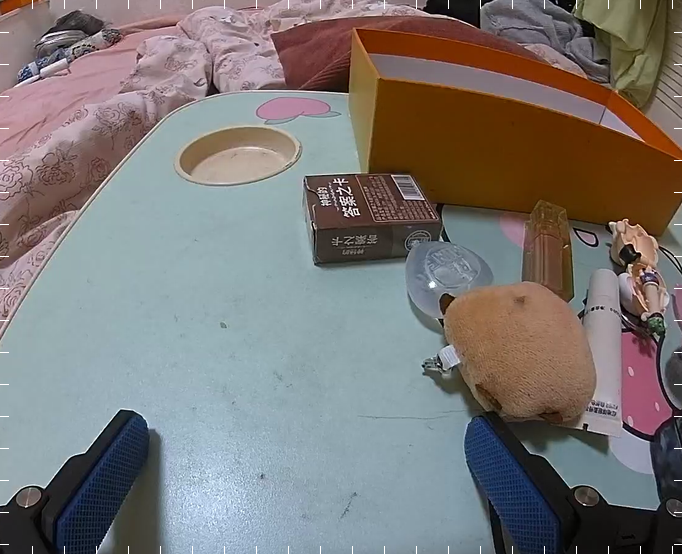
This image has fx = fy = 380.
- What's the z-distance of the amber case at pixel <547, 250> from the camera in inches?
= 6.2
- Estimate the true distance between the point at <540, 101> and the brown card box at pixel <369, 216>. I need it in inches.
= 9.0
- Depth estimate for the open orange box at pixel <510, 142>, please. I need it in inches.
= 6.5
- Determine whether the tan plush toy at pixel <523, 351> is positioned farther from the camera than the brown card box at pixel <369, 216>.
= no
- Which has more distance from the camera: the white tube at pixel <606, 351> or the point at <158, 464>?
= white tube at pixel <606, 351>
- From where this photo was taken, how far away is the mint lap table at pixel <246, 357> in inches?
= 5.0
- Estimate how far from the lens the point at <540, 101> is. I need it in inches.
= 10.3
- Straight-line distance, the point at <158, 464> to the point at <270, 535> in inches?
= 1.7
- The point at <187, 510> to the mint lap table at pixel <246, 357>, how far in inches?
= 2.2
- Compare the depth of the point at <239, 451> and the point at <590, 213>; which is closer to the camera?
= point at <239, 451>
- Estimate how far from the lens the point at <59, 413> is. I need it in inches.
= 4.0
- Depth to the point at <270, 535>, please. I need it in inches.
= 3.5
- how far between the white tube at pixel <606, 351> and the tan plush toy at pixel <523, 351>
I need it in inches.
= 2.2
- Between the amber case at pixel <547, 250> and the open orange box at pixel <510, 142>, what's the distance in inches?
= 2.2
